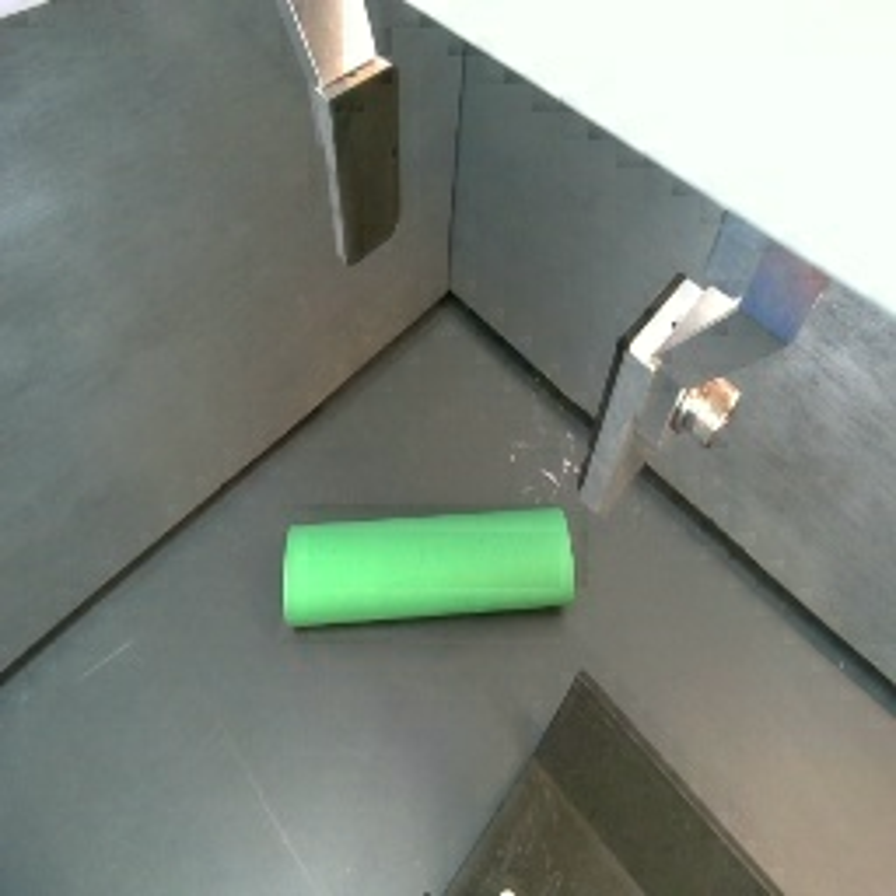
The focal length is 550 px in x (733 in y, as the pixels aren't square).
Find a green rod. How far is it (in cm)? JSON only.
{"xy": [428, 568], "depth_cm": 28.4}
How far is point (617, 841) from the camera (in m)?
0.24
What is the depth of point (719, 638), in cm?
29.6
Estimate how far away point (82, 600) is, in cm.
29.6
